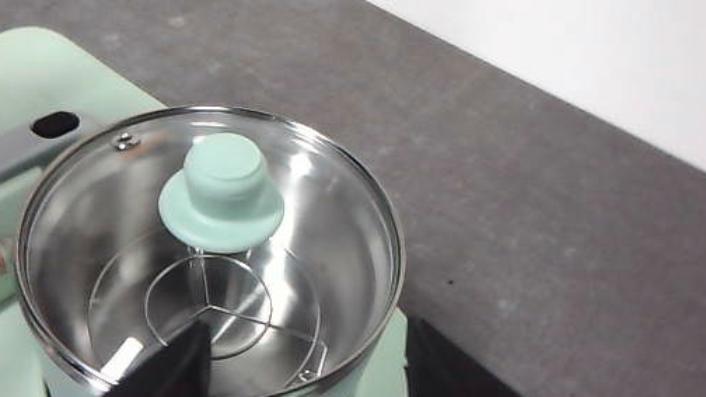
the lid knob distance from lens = 234 mm
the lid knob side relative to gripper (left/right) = left
